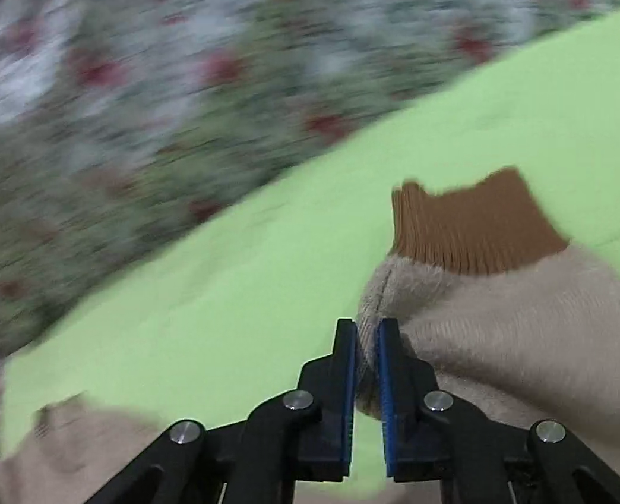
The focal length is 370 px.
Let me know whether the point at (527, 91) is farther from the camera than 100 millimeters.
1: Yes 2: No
1: Yes
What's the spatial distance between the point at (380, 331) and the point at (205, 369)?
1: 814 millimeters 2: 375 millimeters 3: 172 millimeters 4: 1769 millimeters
3: 172 millimeters
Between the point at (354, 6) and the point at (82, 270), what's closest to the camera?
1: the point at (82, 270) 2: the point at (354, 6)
2: the point at (354, 6)
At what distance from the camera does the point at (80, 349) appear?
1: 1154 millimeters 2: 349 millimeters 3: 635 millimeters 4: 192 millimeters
2: 349 millimeters
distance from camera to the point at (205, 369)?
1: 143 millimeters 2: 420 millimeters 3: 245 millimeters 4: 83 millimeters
3: 245 millimeters
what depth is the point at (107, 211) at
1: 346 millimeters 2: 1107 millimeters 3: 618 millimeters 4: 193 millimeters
1: 346 millimeters
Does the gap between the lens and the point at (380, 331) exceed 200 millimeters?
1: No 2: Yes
1: No
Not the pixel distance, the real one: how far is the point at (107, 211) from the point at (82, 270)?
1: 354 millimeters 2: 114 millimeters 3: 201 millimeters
2: 114 millimeters
